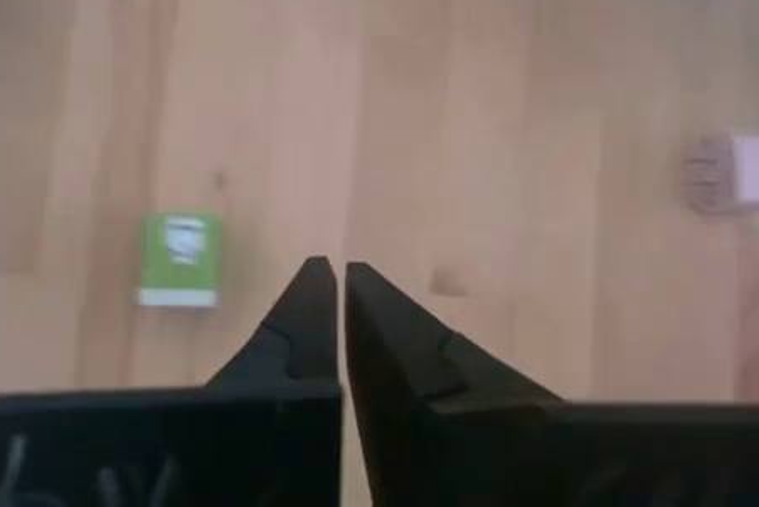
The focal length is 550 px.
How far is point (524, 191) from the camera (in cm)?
28.8
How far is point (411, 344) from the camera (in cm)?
7.1
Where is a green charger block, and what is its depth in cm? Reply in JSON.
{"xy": [180, 234], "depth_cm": 22.3}
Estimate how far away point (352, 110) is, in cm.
27.5
